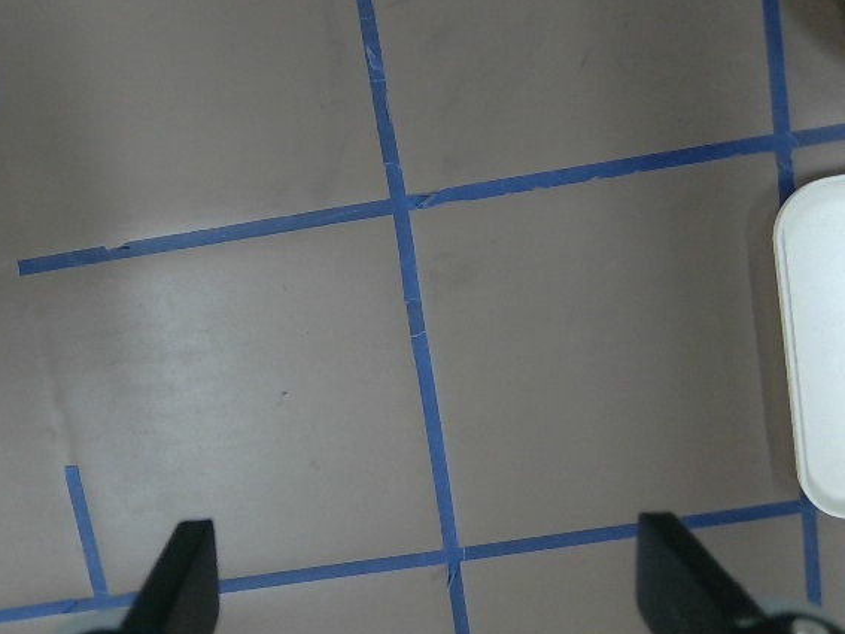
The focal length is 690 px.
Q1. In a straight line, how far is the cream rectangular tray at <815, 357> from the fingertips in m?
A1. 0.388 m.

